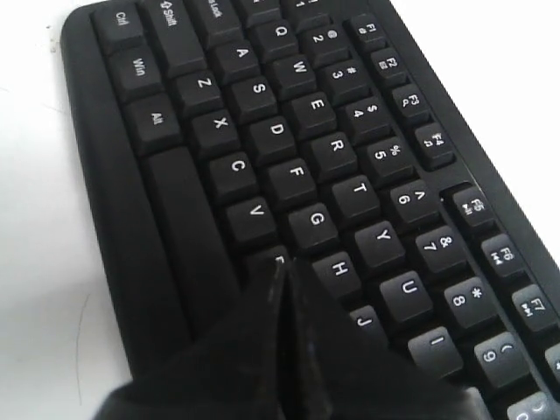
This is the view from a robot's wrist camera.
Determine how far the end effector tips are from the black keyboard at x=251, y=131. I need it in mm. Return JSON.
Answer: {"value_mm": 70}
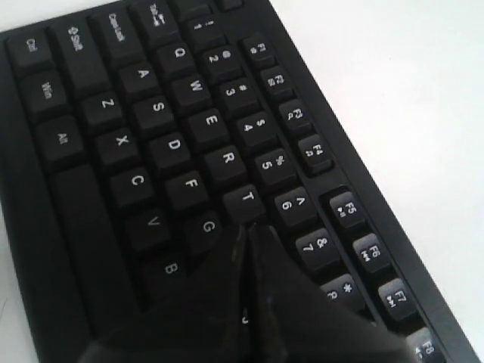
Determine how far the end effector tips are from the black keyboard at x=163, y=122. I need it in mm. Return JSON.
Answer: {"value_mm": 73}
